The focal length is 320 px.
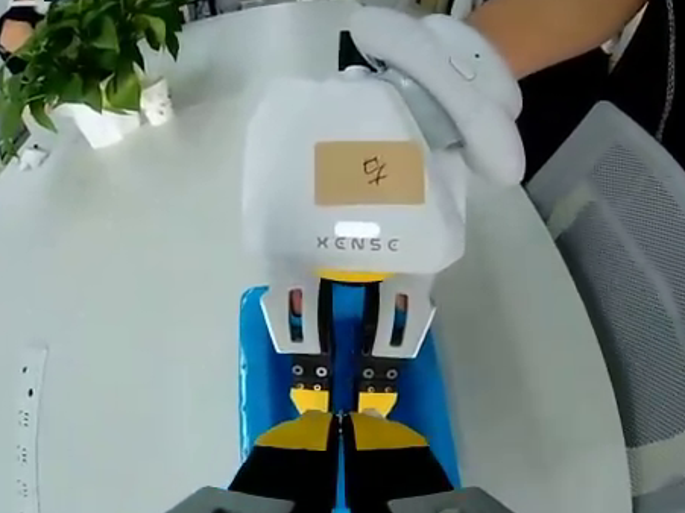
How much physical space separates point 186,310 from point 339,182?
24.2cm

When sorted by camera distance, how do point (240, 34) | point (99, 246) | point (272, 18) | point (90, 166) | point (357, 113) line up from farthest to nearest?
point (272, 18), point (240, 34), point (90, 166), point (99, 246), point (357, 113)

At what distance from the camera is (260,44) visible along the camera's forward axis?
0.699m

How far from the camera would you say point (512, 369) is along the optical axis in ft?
0.733

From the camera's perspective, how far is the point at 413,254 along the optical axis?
0.074 metres

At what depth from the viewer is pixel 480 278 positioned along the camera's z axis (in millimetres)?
275

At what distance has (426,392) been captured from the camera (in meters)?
0.175

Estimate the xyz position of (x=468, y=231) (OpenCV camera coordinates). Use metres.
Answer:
(0.128, -0.026, 0.307)

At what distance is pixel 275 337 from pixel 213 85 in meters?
0.590

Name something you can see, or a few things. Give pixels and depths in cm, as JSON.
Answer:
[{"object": "container", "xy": [255, 360], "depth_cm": 18.4}]

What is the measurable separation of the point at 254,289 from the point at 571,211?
35.6 cm

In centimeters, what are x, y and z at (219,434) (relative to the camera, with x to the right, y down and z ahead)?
(-9.1, 13.1, 19.8)

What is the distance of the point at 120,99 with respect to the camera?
351 millimetres

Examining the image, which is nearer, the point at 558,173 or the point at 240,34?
the point at 558,173

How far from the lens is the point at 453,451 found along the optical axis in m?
0.150

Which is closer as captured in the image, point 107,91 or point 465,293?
point 465,293

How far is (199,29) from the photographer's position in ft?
3.167

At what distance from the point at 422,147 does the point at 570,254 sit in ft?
1.137
